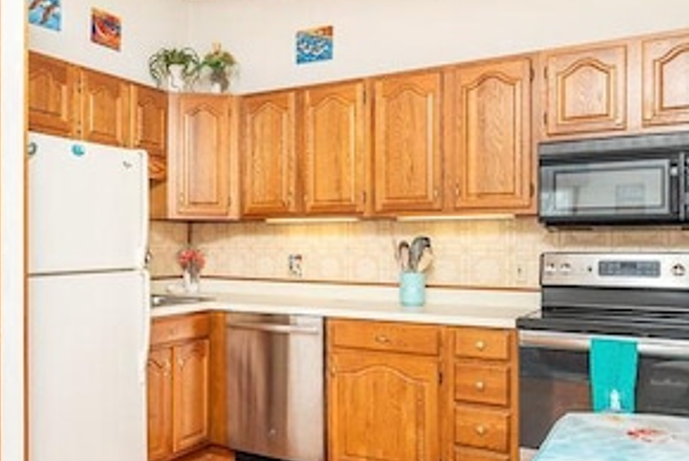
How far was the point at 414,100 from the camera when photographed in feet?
12.5

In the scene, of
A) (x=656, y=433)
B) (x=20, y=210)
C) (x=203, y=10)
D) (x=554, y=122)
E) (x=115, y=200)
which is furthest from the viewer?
(x=203, y=10)

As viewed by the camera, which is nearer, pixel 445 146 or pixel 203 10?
pixel 445 146

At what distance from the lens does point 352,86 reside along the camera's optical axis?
396 centimetres

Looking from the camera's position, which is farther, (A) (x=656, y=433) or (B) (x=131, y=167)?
(B) (x=131, y=167)

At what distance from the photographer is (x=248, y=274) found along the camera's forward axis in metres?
4.58

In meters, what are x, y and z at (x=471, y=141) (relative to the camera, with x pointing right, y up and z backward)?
(0.60, 0.44, -3.68)

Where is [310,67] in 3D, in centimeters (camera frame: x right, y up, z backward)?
(-24, 100, -441)

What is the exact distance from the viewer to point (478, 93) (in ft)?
12.1

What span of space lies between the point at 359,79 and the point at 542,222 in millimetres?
1220

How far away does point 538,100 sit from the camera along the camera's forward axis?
3560 mm

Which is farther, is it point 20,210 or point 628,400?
point 628,400

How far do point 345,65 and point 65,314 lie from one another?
2.39 meters

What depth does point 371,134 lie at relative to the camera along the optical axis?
12.8 ft

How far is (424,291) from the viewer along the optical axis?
13.2 feet

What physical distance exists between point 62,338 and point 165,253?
1.81 meters

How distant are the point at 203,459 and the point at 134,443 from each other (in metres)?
0.86

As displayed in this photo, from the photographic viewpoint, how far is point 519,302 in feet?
12.8

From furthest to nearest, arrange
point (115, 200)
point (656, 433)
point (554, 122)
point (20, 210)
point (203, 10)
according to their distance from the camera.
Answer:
point (203, 10) → point (554, 122) → point (115, 200) → point (20, 210) → point (656, 433)

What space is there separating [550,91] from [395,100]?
756 mm

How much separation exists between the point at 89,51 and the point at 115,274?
1.57 meters

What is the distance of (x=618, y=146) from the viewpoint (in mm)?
3351

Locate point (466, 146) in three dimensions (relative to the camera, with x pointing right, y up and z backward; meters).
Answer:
(0.58, 0.41, -3.69)
